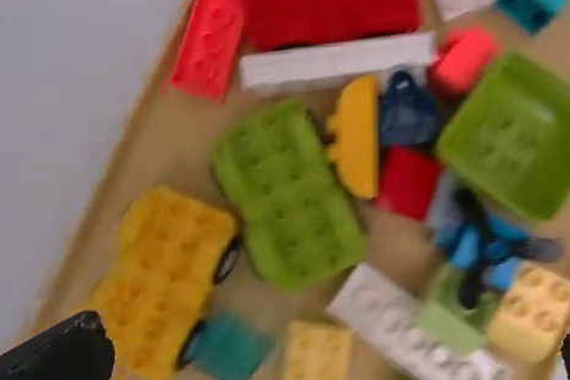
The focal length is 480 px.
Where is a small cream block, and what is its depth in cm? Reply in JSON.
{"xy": [313, 369], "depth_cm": 24.7}
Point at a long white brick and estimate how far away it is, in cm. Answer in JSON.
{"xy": [420, 337], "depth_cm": 25.1}
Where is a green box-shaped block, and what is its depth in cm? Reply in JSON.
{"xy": [524, 139], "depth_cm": 24.9}
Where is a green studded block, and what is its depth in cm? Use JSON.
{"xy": [292, 191], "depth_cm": 25.7}
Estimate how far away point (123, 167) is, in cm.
28.8
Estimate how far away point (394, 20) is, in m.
0.260
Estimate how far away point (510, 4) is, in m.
0.275
